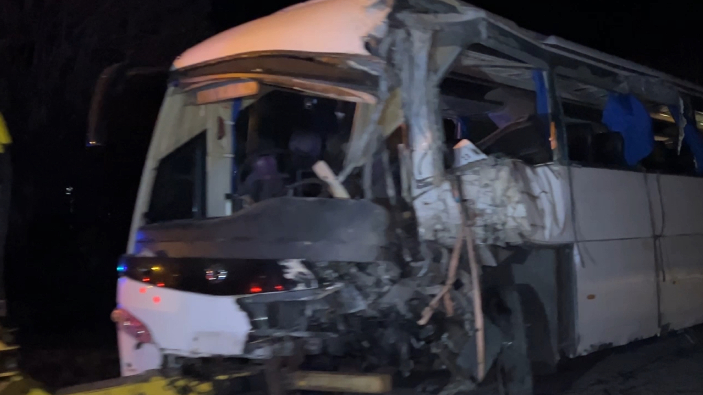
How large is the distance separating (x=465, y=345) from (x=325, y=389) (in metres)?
1.09

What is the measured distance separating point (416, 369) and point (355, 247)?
116 cm

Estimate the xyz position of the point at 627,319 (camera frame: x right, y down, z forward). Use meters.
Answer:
(2.67, 1.18, 7.88)

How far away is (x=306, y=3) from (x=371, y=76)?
3.55 ft

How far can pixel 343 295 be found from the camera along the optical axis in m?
5.78

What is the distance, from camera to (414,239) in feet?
19.6

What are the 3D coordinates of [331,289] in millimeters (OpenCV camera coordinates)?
(-138, 646, 5757)

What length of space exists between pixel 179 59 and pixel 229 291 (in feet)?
6.96

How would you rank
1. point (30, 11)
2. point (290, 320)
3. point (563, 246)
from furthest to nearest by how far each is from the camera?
point (30, 11)
point (563, 246)
point (290, 320)

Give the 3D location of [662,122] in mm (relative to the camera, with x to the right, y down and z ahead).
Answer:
(3558, -855, 9401)

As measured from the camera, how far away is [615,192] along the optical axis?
779 cm

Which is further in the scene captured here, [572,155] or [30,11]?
[30,11]

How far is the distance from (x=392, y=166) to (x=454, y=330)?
1302mm

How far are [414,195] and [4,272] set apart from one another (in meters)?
9.05

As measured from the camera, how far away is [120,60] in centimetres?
1348

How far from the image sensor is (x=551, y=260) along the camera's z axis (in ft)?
22.8

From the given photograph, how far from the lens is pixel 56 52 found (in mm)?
12718

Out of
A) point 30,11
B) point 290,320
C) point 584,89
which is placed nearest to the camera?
point 290,320

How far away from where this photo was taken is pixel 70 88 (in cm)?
1302

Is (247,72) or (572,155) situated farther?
(572,155)

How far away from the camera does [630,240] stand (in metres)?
7.97

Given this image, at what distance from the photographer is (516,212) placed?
635 centimetres

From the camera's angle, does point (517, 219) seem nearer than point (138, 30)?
Yes
